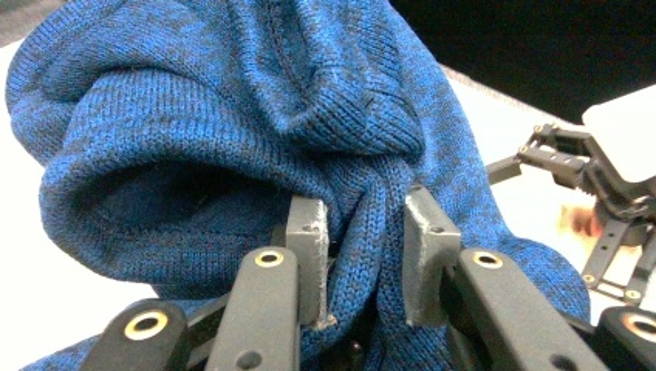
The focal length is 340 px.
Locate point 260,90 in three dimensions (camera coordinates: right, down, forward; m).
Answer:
(-0.017, -0.024, 0.084)

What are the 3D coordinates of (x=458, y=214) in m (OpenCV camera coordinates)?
(0.044, 0.010, 0.114)

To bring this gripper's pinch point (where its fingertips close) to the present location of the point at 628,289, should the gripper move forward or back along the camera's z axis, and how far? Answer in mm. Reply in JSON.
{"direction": "forward", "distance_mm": 93}

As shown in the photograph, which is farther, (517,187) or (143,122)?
(517,187)

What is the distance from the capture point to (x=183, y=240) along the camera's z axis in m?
0.097

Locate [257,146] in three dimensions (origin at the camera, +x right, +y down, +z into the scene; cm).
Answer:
(-1.8, -1.0, 8.4)

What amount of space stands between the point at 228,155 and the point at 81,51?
0.163 ft

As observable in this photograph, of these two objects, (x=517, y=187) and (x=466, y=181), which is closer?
(x=466, y=181)

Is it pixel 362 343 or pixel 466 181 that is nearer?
pixel 362 343

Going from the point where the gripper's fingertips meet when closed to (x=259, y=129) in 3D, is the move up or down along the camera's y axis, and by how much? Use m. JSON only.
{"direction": "up", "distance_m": 0.022}

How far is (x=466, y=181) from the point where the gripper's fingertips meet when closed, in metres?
0.041

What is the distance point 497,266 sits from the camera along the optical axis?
6.9 centimetres

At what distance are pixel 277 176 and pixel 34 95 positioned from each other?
76 mm

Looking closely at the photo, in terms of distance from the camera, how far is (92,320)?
0.203 m

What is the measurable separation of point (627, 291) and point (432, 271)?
0.210 m

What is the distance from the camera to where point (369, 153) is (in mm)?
89

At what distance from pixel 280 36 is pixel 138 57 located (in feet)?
0.120

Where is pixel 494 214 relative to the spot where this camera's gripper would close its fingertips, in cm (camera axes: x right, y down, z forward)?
(5.3, 0.3, 1.3)

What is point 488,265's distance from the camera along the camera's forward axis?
0.230 ft

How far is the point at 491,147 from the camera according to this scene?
1.374 ft

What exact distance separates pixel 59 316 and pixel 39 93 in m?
0.167

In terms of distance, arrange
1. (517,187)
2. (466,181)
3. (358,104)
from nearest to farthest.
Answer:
(358,104), (466,181), (517,187)

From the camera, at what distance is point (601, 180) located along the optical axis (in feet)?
0.778

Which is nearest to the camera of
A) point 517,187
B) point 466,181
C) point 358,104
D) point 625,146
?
point 358,104

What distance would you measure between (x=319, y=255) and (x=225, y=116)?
4.2 centimetres

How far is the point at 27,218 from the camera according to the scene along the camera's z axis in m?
0.230

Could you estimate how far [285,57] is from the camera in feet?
0.292
